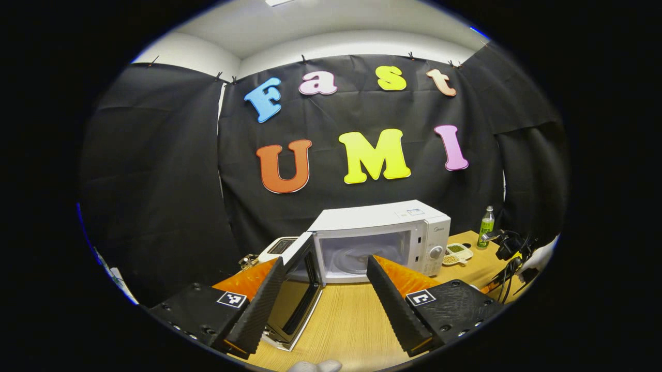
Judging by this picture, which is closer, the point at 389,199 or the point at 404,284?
the point at 404,284

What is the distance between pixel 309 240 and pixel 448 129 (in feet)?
3.032

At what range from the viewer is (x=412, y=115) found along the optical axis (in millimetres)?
743

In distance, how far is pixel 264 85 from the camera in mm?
794

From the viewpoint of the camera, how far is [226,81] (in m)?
0.760

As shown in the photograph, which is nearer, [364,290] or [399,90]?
[364,290]

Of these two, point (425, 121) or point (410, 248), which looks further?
point (425, 121)

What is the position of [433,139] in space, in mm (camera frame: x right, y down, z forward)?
(546, -292, 711)

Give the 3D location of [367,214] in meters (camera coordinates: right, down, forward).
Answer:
(0.120, 0.093, 0.496)

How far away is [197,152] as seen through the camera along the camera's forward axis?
25.97 inches

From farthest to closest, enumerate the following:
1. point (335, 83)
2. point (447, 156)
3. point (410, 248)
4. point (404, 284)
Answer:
point (335, 83), point (447, 156), point (410, 248), point (404, 284)

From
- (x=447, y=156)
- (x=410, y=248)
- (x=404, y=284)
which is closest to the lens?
(x=404, y=284)

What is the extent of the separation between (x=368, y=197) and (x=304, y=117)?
0.578m

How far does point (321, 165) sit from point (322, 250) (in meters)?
0.474

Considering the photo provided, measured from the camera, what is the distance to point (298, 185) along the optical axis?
0.806 metres

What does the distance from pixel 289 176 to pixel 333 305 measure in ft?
2.183

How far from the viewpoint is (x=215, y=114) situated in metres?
0.735

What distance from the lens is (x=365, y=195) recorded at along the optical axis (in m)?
0.783

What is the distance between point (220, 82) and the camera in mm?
709

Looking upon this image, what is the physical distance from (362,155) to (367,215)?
40.8 cm

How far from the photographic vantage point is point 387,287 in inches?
3.39

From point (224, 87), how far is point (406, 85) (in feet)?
4.013

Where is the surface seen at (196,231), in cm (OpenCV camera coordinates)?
(-68.4, 25.3, 62.4)
